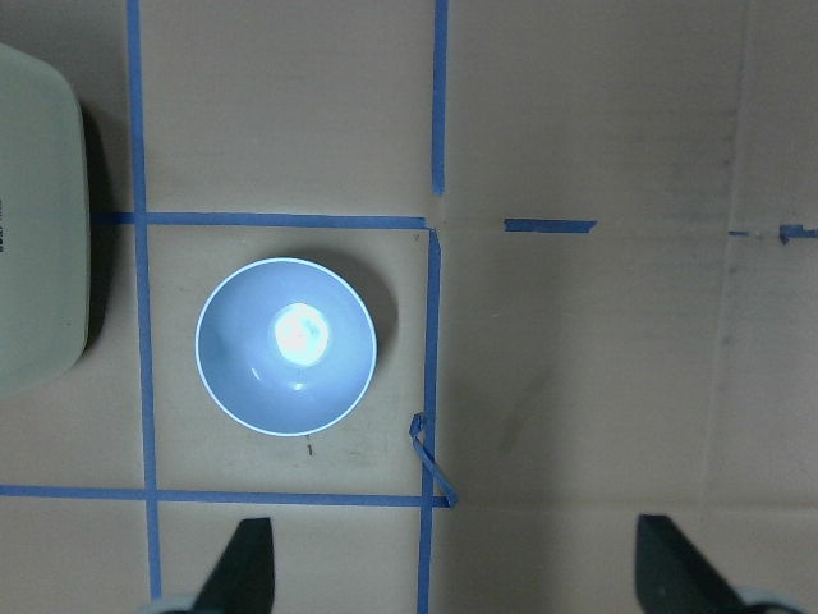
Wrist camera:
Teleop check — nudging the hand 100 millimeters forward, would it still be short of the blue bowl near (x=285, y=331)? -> Yes.
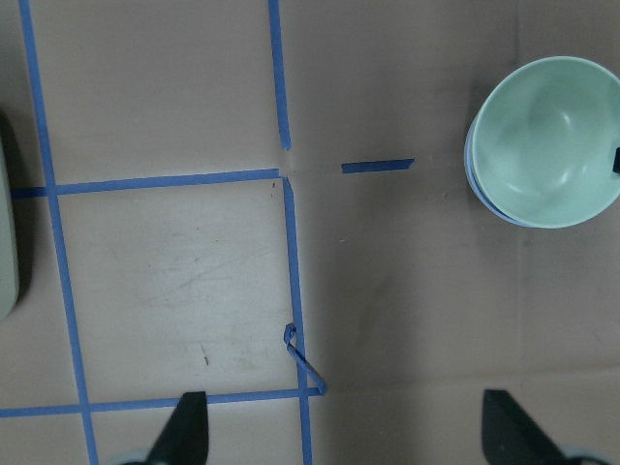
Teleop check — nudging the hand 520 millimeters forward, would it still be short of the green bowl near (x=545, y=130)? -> No.
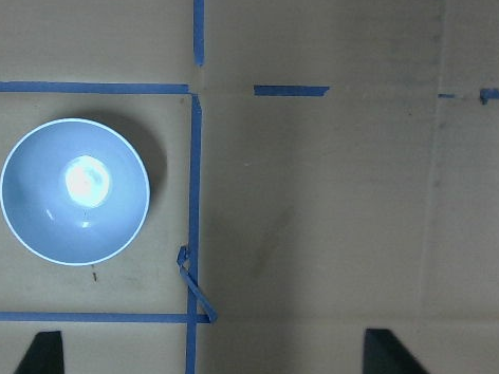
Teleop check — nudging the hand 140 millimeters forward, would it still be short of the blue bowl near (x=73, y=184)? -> Yes.
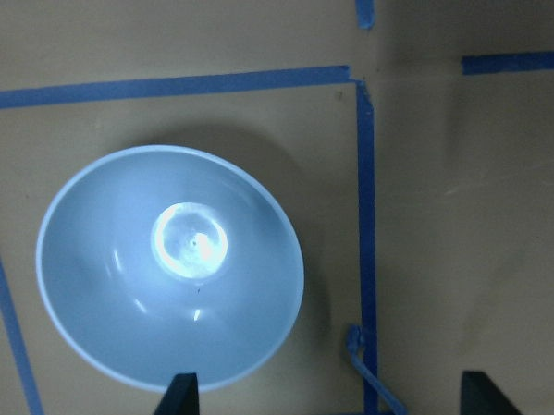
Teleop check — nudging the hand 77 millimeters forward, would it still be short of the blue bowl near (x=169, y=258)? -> Yes.
